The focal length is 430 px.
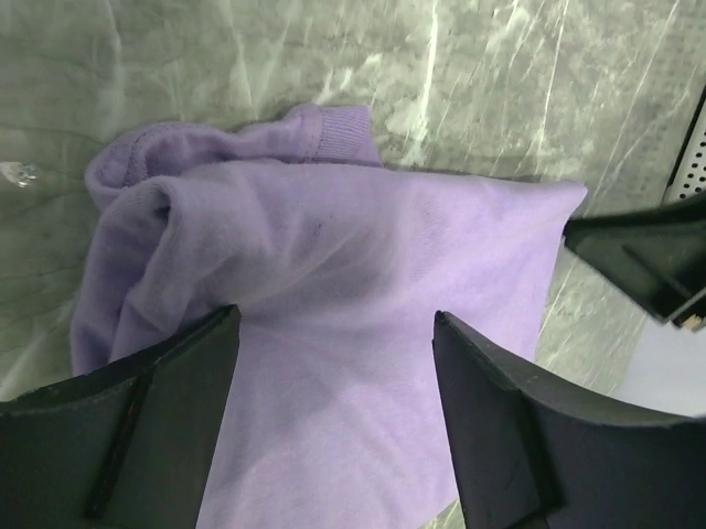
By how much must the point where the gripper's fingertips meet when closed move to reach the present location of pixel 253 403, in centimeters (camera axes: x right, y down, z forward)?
(-3.0, 3.2, 0.7)

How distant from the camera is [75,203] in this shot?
115mm

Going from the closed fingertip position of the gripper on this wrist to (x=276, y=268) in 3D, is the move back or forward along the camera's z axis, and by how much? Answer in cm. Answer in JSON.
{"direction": "back", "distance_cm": 1.8}

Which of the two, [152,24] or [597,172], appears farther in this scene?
[597,172]

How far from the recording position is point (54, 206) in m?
0.11

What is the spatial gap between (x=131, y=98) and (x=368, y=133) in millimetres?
84

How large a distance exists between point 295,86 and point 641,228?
0.25 metres

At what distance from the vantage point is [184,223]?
10.4cm

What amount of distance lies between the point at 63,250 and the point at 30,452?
7.8cm

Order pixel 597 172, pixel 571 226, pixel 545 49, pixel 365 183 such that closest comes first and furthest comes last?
pixel 365 183
pixel 545 49
pixel 571 226
pixel 597 172

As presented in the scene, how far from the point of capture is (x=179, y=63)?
0.392ft

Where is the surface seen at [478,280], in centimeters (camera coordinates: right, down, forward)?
(6.6, 0.7, 22.4)

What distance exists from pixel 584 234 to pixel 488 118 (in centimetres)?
12.1

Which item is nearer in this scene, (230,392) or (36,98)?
(36,98)

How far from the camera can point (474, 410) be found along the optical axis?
98 mm

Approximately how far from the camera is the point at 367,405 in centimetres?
19.6

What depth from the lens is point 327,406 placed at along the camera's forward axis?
180 mm

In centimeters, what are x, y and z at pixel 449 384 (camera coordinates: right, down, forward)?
(2.8, 3.3, 12.3)

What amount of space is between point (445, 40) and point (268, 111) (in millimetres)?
90

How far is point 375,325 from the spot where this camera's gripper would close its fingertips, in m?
0.04

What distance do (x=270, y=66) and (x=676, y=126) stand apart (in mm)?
467

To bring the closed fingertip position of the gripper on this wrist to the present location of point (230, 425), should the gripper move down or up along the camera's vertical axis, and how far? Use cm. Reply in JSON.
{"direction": "down", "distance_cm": 3.8}

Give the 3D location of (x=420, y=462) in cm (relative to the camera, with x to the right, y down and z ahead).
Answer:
(3.8, 10.6, 23.3)

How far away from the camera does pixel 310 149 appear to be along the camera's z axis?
14.8 cm

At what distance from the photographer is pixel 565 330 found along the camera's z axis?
426 millimetres

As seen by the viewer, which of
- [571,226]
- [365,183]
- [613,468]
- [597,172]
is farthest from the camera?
[597,172]
